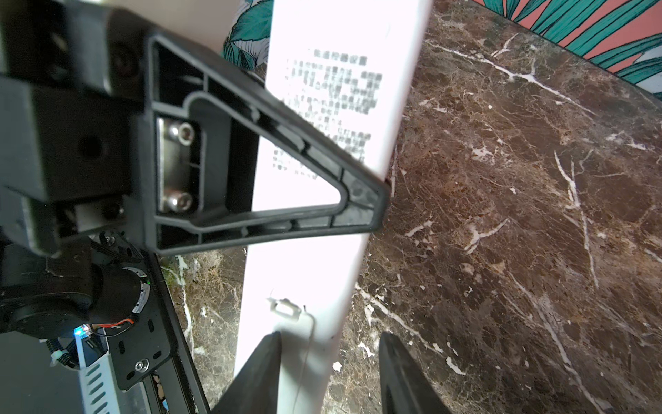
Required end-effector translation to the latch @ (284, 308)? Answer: Left: 1.6 centimeters, up: 1.3 centimeters, forward: 0.7 centimeters.
